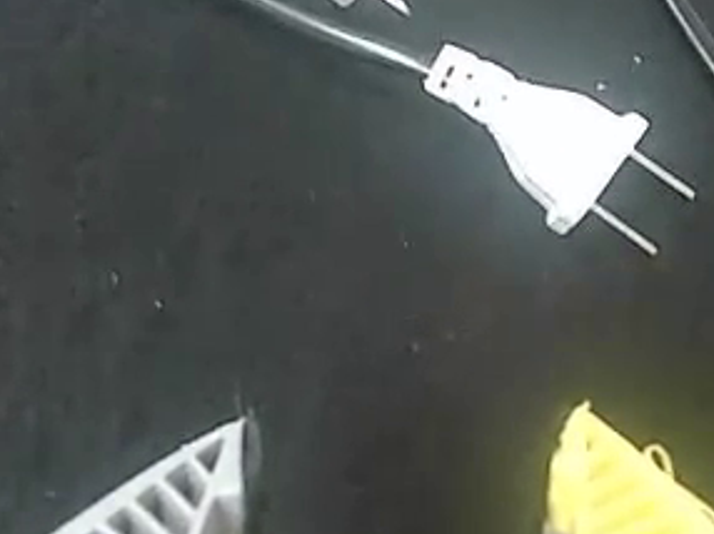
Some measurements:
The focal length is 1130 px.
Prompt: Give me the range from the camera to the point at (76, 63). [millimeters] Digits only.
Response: 209

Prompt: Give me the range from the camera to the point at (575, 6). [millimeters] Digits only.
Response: 230

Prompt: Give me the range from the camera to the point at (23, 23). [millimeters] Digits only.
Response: 211

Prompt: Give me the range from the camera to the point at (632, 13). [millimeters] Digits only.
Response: 231

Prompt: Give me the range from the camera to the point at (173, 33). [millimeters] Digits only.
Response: 215

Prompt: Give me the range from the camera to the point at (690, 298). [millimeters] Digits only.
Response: 205

